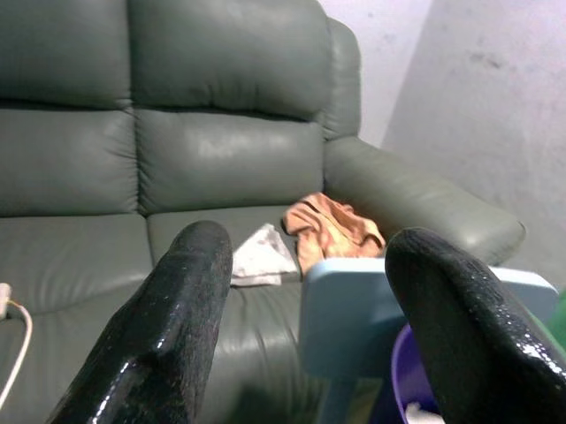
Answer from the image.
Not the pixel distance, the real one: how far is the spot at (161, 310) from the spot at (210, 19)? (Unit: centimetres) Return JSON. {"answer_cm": 92.7}
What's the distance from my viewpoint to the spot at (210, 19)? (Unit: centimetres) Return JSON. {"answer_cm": 84.1}
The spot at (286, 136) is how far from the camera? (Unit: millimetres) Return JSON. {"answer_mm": 1017}
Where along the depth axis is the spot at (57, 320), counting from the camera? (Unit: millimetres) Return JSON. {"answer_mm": 548}
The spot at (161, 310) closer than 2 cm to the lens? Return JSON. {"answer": false}
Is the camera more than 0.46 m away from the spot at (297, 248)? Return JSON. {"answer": true}
